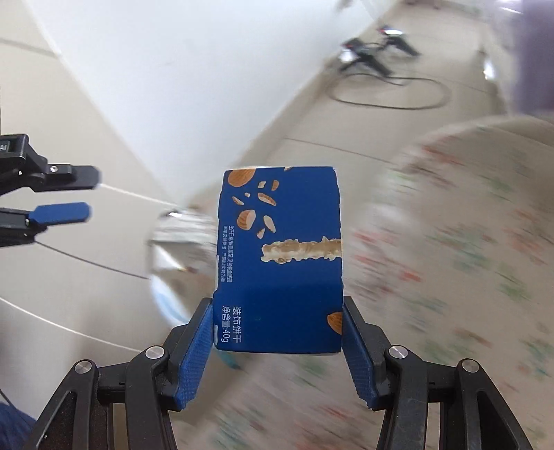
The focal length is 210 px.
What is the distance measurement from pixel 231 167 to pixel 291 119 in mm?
313

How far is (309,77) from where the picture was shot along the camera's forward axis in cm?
72.1

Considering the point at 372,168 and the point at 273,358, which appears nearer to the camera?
the point at 273,358

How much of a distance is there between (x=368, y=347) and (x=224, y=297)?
69 mm

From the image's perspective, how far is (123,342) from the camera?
1.011ft

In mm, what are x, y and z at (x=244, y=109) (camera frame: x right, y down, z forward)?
(-86, -332, 542)

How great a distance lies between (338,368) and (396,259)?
83mm

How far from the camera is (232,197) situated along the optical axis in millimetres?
113

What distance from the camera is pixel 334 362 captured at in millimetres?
119

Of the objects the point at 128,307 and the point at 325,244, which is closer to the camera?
the point at 325,244

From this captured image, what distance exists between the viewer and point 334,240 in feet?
0.341

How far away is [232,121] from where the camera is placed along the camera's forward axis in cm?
52.7

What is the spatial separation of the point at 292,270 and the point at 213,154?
49.7 centimetres

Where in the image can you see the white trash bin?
[173, 249]

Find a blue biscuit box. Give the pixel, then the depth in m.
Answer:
(280,260), 0.104 m

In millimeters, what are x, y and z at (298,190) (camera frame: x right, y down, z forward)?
(12, -20, 112)

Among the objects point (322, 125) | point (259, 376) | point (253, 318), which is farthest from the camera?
point (322, 125)

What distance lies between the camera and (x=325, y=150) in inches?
26.26

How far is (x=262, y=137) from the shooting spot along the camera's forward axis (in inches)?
25.29
